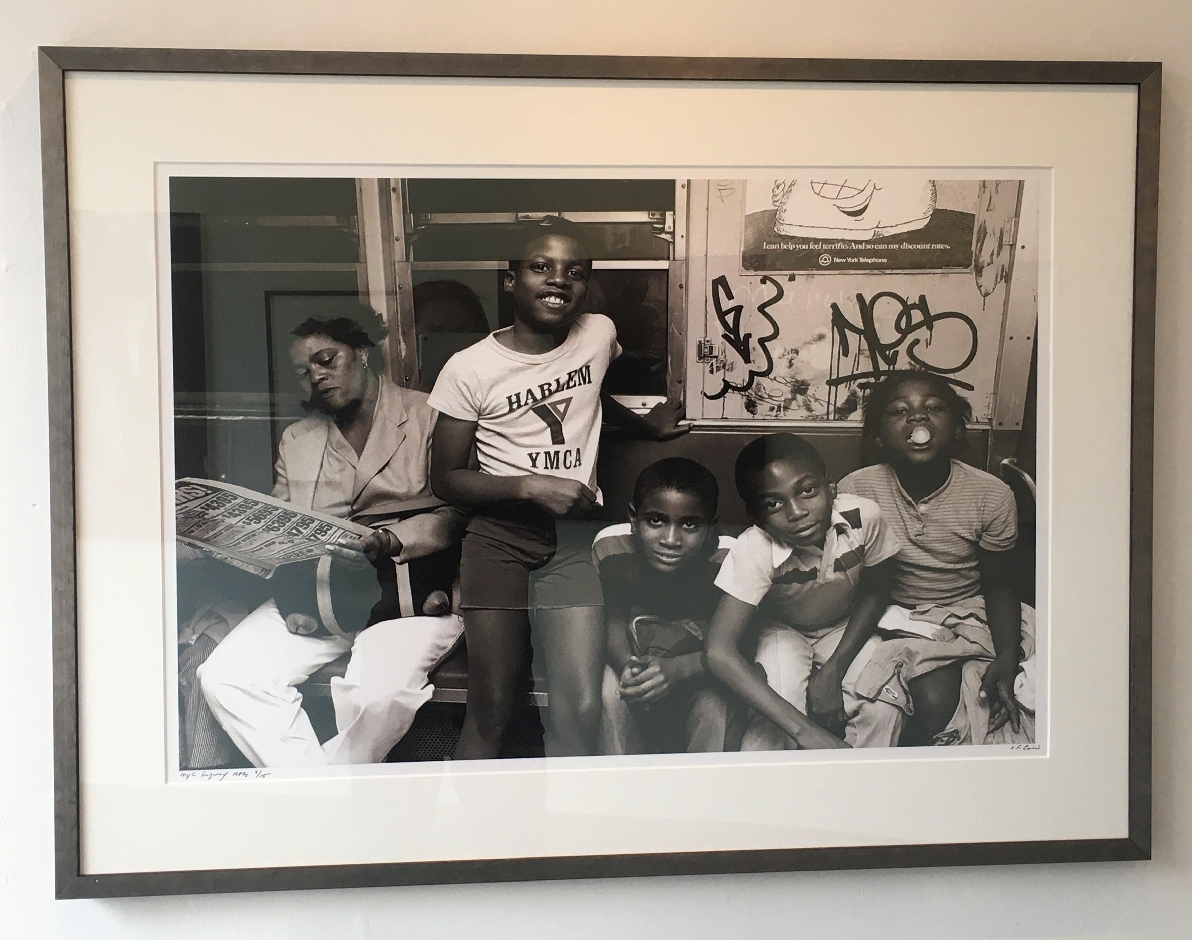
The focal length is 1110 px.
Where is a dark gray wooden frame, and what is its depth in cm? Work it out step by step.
Pixel: (656, 73)
Edge pixels: (55, 474), (1148, 449)
Span in the image = sqrt((1148 - 55)**2 + (474 - 449)**2) = 1093 px
Real span ~ 77.8 cm
Distance = focal length * real span / span in the image = 1110 * 77.8 / 1093 = 79.0 cm
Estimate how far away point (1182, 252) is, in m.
0.834
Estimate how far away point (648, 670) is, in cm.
79.6
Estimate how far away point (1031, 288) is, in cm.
81.0
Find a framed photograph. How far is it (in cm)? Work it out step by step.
Pixel: (591, 465)
Edge pixels: (57, 482), (1150, 449)
Span in the image = sqrt((1150 - 57)**2 + (482 - 449)**2) = 1093 px
Real span ~ 78.2 cm
Distance = focal length * real span / span in the image = 1110 * 78.2 / 1093 = 79.4 cm
